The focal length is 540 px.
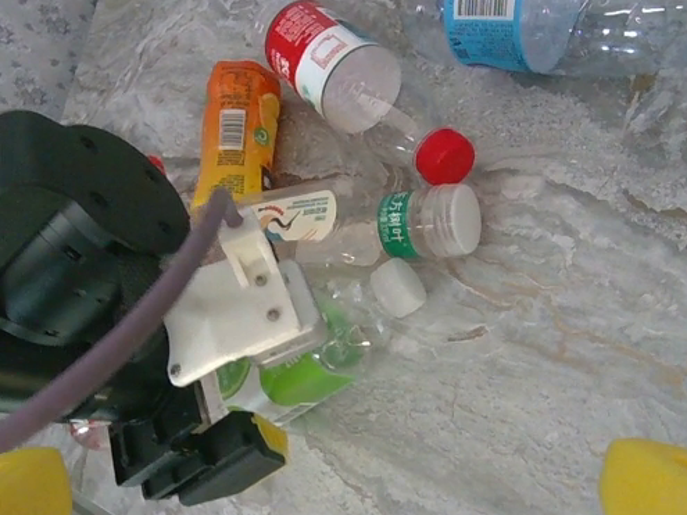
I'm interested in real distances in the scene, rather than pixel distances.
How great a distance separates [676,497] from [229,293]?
0.198m

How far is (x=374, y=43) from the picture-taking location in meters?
0.355

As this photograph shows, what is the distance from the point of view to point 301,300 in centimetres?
25.2

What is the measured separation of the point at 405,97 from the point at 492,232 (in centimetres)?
12.8

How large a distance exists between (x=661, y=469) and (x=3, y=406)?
22.1cm

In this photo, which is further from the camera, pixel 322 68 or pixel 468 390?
pixel 322 68

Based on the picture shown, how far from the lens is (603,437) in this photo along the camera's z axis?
261 millimetres

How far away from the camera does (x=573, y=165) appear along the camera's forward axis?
1.004 ft

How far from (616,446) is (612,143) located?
9.74 inches

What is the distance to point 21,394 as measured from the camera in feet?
0.675

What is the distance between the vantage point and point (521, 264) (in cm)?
30.8

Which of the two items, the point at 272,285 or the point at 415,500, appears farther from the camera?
the point at 415,500

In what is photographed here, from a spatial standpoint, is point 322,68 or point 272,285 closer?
point 272,285

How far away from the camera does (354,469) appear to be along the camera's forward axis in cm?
33.3

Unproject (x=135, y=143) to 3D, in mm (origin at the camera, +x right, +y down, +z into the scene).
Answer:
(-233, -127, 601)

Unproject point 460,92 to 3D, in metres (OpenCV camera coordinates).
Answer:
(0.078, -0.110, 0.364)

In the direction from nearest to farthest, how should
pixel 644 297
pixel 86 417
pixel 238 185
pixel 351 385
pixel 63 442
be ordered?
pixel 86 417, pixel 644 297, pixel 351 385, pixel 238 185, pixel 63 442

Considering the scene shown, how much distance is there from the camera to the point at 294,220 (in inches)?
13.20

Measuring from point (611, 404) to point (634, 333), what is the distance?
0.036m

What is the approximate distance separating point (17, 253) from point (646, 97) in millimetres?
306

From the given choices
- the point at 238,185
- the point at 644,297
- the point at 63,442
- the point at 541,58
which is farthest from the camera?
the point at 63,442

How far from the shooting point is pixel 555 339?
0.286 metres

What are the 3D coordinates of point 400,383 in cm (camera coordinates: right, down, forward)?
(3.5, 7.7, 33.1)
